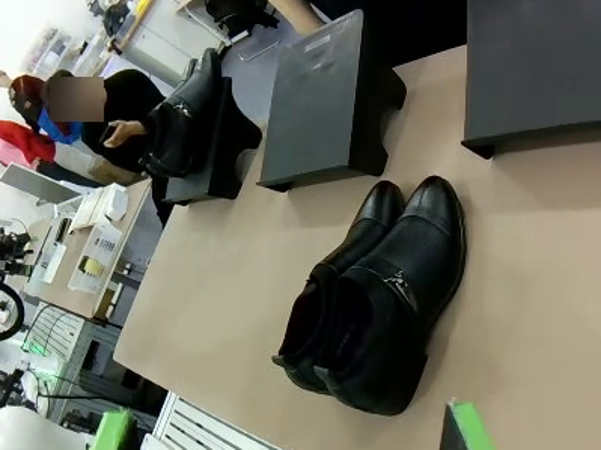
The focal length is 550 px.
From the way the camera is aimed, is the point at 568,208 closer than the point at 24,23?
Yes

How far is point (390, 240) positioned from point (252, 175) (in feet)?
1.724

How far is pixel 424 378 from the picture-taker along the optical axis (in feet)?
1.726

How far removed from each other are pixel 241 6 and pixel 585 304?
4007 millimetres

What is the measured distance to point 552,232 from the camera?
49.1 cm

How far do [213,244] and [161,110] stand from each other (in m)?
0.284

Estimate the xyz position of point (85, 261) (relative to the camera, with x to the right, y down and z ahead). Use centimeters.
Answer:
(-83.0, 13.0, 199.3)

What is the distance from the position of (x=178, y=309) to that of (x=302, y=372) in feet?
1.716

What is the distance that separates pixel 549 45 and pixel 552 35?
1.2 cm

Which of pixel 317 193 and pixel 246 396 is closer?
pixel 246 396

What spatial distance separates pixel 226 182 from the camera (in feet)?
3.424

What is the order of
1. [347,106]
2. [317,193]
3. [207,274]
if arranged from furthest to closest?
1. [207,274]
2. [317,193]
3. [347,106]

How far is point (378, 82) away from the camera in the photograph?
75.0 cm

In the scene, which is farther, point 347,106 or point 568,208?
point 347,106

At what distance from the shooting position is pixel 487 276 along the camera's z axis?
529mm

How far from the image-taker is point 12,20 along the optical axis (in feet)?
14.919

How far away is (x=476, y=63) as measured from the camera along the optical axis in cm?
56.0

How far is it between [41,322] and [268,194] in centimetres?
207.2

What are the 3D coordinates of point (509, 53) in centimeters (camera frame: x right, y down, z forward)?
(21.8, -18.1, 52.3)

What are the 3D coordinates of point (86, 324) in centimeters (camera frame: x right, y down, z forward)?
(-82.2, 37.4, 196.4)

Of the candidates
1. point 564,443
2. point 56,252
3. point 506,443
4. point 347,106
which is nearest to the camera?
point 564,443

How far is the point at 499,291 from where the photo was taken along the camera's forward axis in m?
0.507

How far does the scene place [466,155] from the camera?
630 mm
